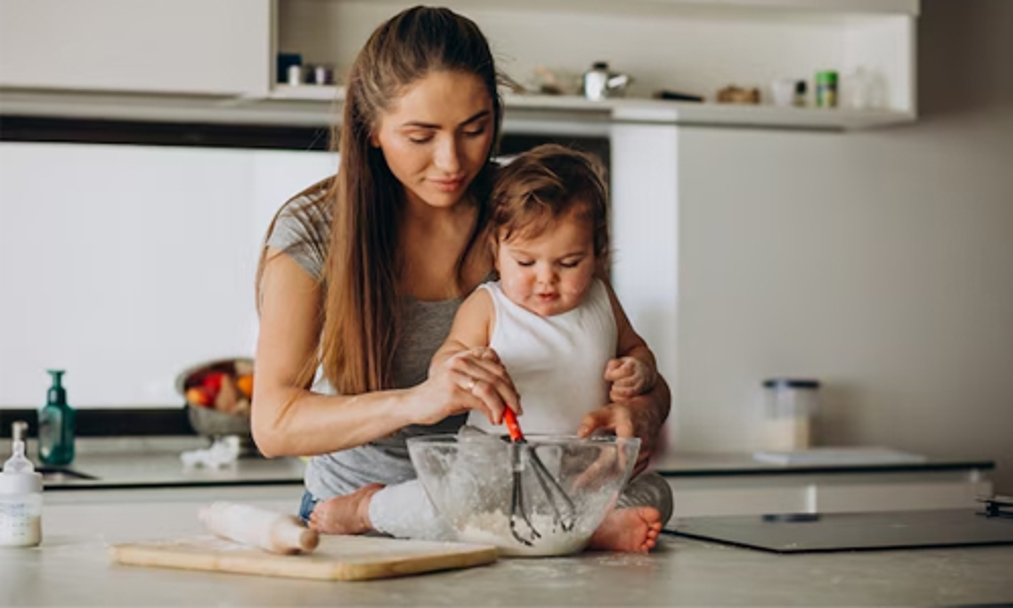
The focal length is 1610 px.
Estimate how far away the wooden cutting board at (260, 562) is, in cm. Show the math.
Edges: (111, 557), (498, 557)
True size ≈ 36.4 cm
Apparent size = 498 − 111 = 387 px
Depth = focal length × true size / apparent size = 1610 × 36.4 / 387 = 151.4 cm
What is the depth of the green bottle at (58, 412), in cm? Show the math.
Edges: (56, 369), (56, 466)
True size ≈ 20.6 cm
Apparent size = 466 − 369 = 97 px
Depth = focal length × true size / apparent size = 1610 × 20.6 / 97 = 341.9 cm
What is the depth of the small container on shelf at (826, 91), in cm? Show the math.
Edges: (826, 70), (827, 107)
True size ≈ 8.9 cm
Apparent size = √((827 − 826)² + (107 − 70)²) = 37 px
Depth = focal length × true size / apparent size = 1610 × 8.9 / 37 = 387.3 cm
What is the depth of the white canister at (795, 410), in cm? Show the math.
Edges: (790, 378), (790, 451)
True size ≈ 17.2 cm
Apparent size = 451 − 378 = 73 px
Depth = focal length × true size / apparent size = 1610 × 17.2 / 73 = 379.3 cm
